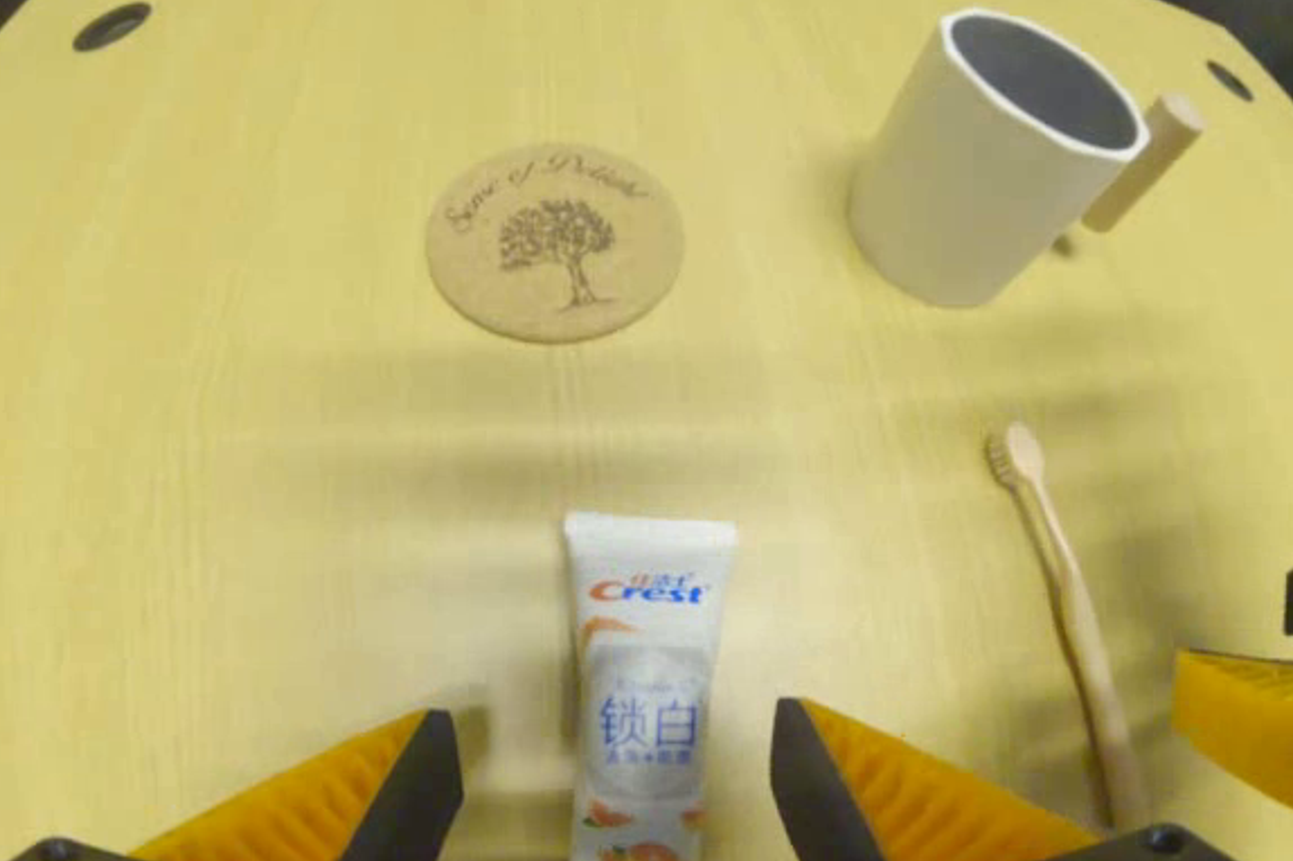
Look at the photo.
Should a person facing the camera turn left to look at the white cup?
Yes
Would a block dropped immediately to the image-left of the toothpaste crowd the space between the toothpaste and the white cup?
No
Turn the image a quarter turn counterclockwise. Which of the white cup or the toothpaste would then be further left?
The white cup
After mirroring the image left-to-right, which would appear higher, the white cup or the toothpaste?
The white cup
